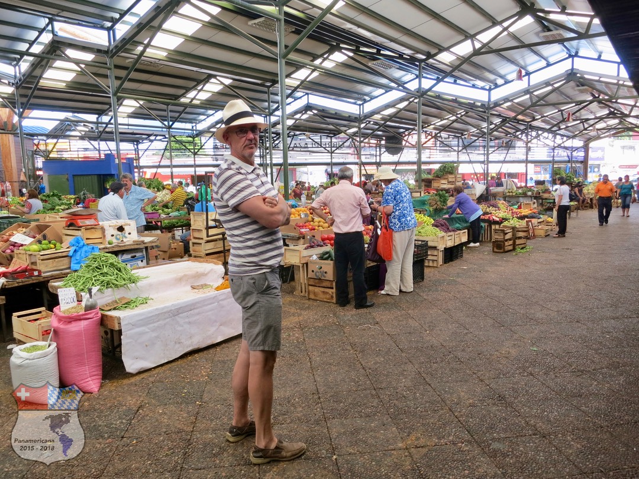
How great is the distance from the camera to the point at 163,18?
8352 mm

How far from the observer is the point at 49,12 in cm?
905

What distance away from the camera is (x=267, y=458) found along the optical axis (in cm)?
243

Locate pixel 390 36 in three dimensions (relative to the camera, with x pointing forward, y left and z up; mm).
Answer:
(11062, -1887, 5379)

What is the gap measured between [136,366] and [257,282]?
2.07 metres

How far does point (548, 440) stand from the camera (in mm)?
2594

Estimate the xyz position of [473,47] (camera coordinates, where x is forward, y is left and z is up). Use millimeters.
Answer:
(11695, -4312, 5372)

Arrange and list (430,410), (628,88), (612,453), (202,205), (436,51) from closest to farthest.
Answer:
(612,453), (430,410), (202,205), (436,51), (628,88)

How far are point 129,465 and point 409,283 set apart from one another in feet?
15.2

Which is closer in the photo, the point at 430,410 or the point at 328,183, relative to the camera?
the point at 430,410

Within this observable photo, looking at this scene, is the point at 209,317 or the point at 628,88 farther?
the point at 628,88

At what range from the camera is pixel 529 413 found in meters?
2.92

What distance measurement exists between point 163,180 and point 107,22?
78.2 feet

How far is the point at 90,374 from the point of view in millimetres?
3477

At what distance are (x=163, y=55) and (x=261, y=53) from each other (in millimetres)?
2678

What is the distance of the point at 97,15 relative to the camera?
9414 mm

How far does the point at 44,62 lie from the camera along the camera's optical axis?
37.7 ft

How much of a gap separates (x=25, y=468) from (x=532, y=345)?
423 cm

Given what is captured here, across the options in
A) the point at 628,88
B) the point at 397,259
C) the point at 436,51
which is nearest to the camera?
the point at 397,259

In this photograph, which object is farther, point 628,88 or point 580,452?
point 628,88

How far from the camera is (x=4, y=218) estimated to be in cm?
836

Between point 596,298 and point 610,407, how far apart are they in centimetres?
328

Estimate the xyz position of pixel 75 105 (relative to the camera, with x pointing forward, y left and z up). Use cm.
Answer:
(1689, 986, 542)
